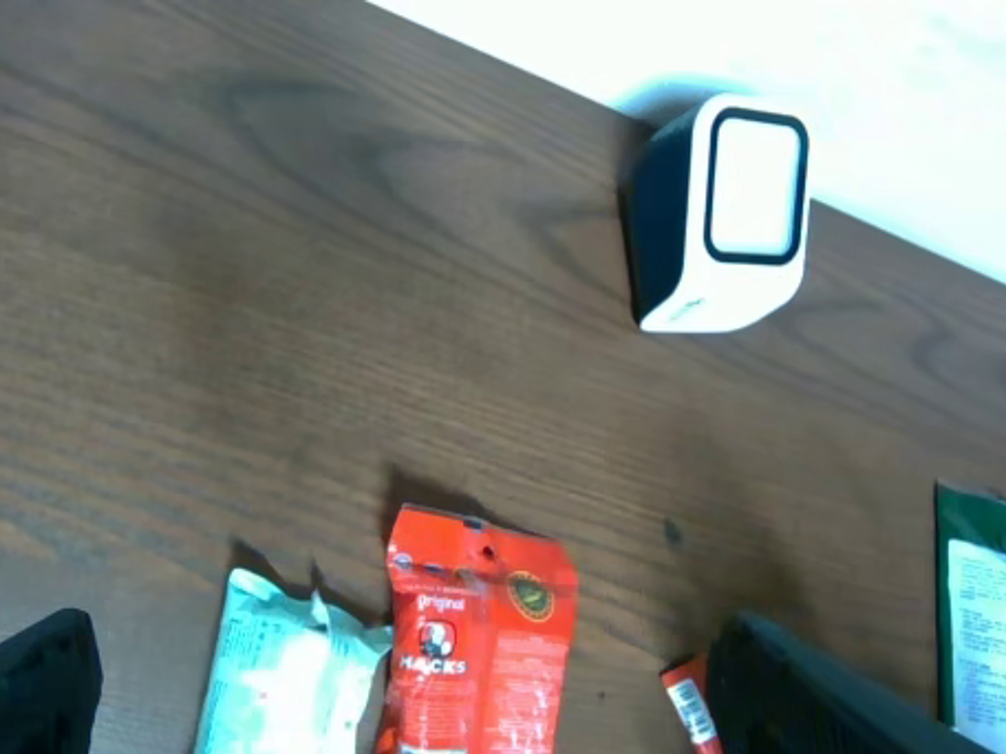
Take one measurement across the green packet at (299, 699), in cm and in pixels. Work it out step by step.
True span ≈ 6.7 cm
Opposite edges: (211, 680), (360, 712)
Apparent span = sqrt((360 - 211)^2 + (712 - 680)^2) = 152 px
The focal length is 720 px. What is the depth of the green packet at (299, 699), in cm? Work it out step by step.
Distance from the camera = focal length * true span / apparent span = 720 * 6.7 / 152 = 31.7 cm
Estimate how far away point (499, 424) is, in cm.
40.8
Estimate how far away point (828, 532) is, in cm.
47.2
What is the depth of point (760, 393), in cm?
47.6
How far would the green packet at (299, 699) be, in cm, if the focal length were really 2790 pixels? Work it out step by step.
Distance from the camera = focal length * true span / apparent span = 2790 * 6.7 / 152 = 123.0 cm
